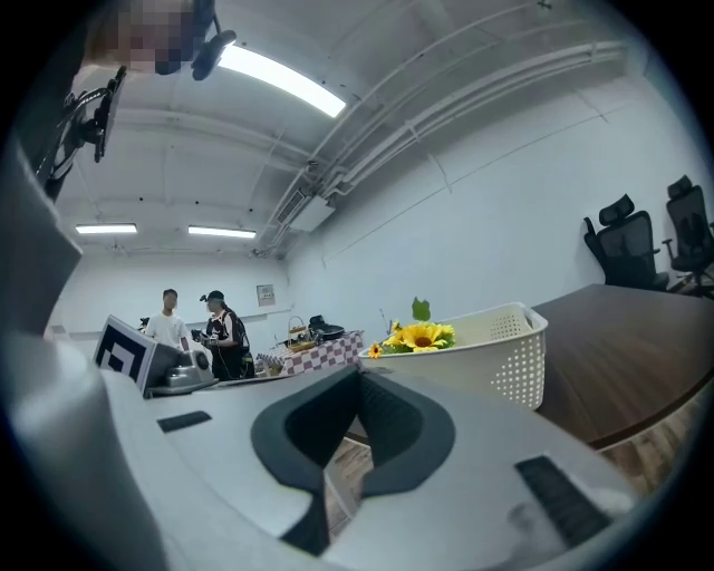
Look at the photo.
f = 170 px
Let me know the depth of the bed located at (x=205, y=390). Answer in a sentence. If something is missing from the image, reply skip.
skip
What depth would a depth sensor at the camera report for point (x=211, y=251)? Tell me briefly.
About 3.29 m.
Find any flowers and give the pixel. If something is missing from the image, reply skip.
(x=420, y=334)
